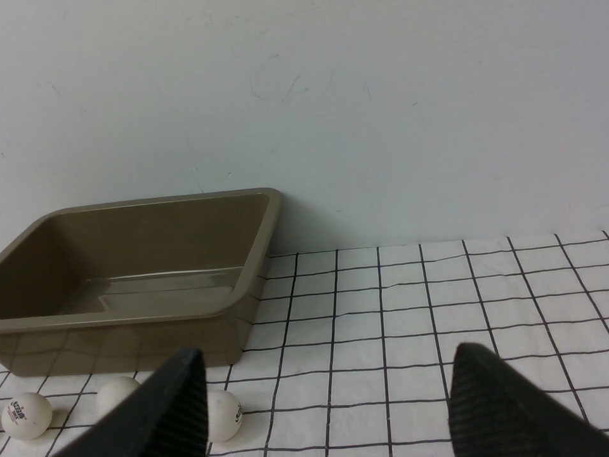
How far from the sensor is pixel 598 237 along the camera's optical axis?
24.01 inches

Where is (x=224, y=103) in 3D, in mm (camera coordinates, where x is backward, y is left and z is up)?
(-611, 84, 132)

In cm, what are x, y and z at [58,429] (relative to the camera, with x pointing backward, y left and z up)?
(-50.8, 21.7, -17.7)

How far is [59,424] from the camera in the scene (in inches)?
20.16

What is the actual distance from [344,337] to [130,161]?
12.74 inches

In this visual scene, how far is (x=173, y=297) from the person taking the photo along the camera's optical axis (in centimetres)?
65.6

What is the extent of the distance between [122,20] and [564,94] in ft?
1.438

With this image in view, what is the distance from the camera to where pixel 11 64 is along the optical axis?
2.051 feet

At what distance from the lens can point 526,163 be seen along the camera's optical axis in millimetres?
595

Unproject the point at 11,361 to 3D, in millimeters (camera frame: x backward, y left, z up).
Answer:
(-557, 283, -128)

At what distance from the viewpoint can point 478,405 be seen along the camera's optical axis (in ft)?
0.324

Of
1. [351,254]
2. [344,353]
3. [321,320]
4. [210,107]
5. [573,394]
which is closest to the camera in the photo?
[573,394]

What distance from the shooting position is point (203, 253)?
686 millimetres

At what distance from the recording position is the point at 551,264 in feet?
1.914

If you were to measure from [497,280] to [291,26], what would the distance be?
0.322 m

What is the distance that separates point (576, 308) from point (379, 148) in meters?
0.247

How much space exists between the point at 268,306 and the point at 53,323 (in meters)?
0.212

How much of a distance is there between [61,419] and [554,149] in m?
0.536

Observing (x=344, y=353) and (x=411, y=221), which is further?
(x=411, y=221)

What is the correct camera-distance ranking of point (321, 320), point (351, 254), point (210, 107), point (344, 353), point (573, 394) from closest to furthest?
1. point (573, 394)
2. point (344, 353)
3. point (321, 320)
4. point (210, 107)
5. point (351, 254)

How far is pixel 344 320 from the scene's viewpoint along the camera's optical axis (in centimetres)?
56.7

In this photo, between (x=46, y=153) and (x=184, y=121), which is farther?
(x=46, y=153)

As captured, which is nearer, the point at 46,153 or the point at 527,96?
the point at 527,96
